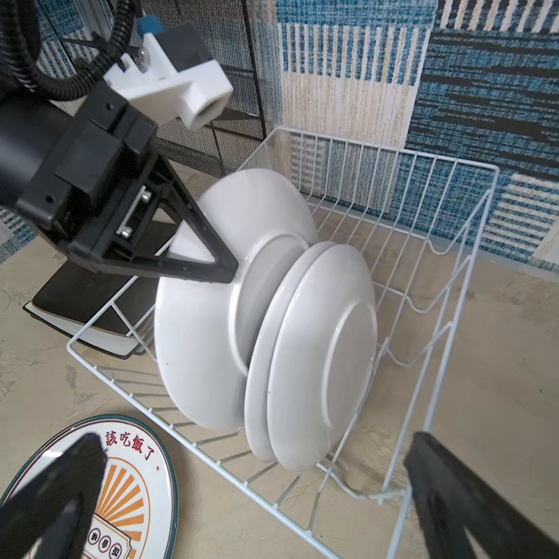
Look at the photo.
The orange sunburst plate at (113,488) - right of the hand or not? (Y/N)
N
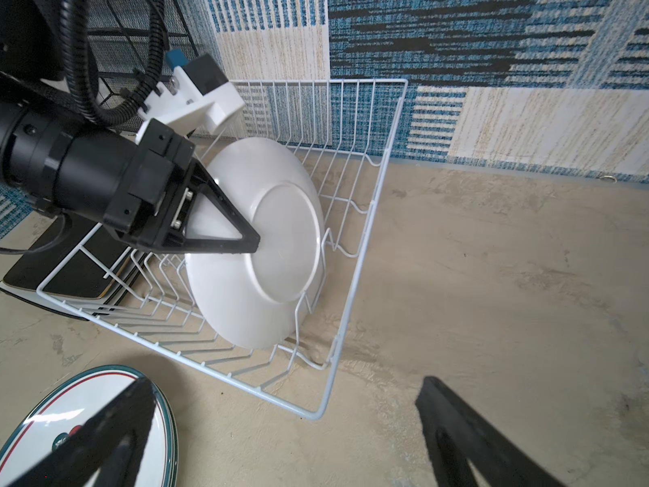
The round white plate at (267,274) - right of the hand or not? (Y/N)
N
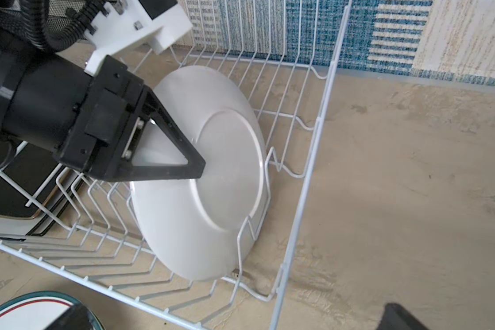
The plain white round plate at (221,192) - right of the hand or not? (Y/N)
N
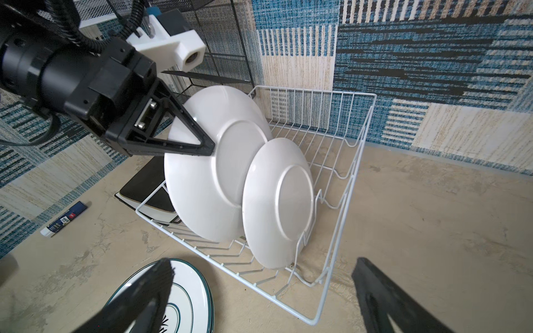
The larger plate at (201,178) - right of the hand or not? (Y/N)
N
